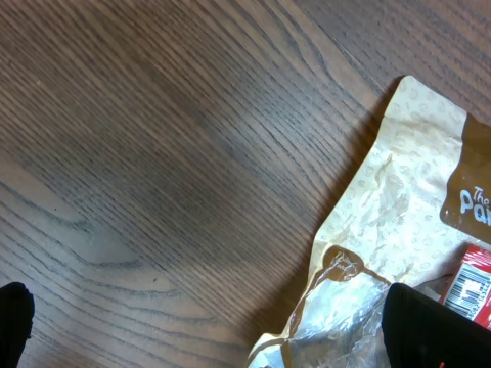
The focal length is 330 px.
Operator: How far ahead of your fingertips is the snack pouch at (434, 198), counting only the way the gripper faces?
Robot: Around 0.077 meters
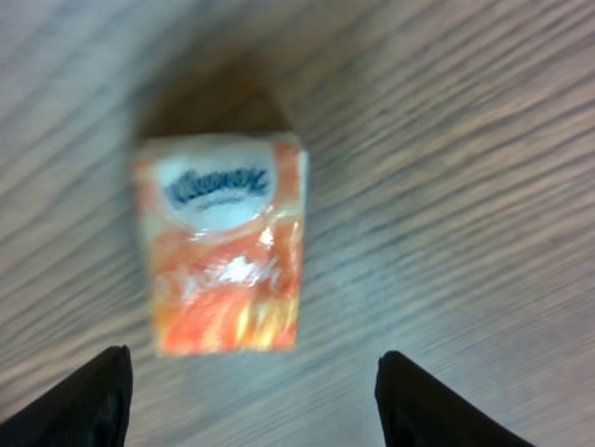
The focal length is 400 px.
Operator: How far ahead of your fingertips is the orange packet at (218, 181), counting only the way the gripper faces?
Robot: Around 0.037 meters
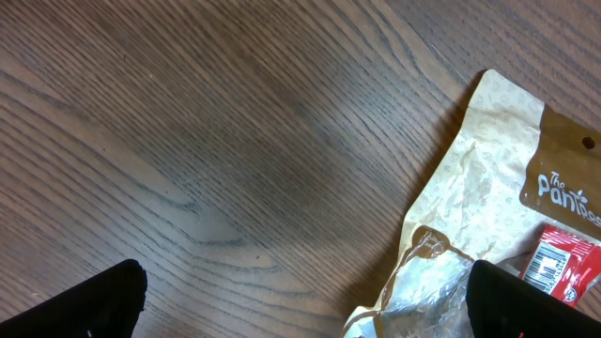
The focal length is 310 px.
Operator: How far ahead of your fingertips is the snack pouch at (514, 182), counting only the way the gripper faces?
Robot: Around 0.077 meters
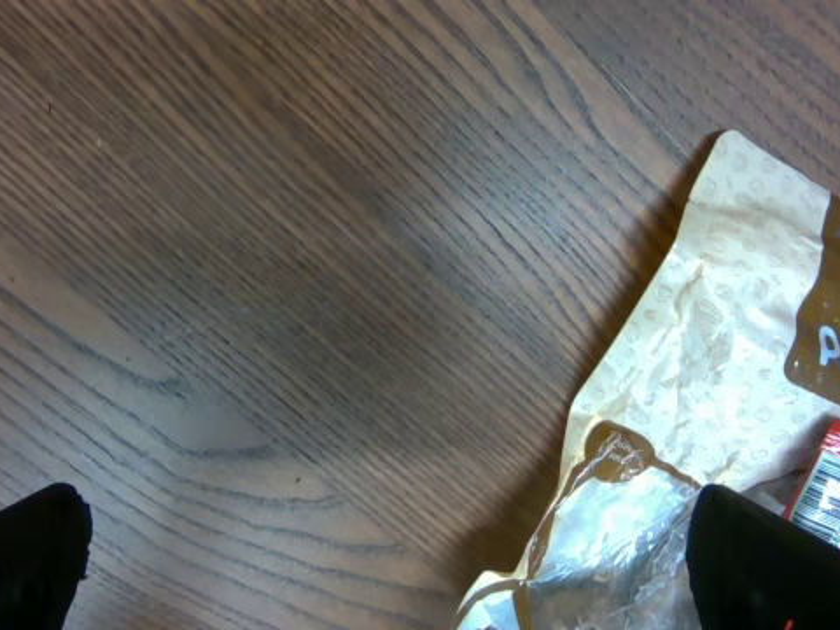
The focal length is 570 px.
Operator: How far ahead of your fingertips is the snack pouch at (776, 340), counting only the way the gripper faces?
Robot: Around 0.077 meters
